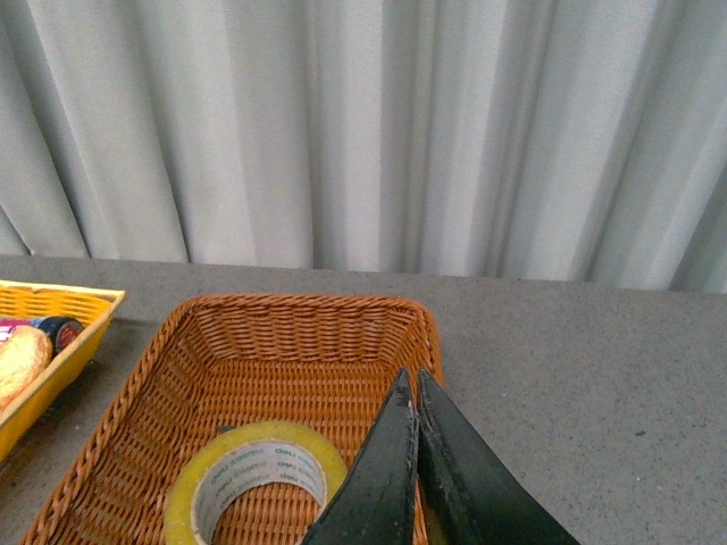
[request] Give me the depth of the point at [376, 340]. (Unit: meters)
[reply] Roughly 0.44 m.
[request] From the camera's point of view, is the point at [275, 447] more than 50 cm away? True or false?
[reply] False.
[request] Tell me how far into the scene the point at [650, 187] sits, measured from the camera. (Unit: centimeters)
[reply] Roughly 53 cm.
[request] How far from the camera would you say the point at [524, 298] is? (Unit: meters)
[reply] Roughly 0.56 m.
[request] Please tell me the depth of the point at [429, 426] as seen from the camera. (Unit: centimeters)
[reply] Roughly 8 cm.
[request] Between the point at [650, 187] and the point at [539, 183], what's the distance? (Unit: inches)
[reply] Roughly 5 in.
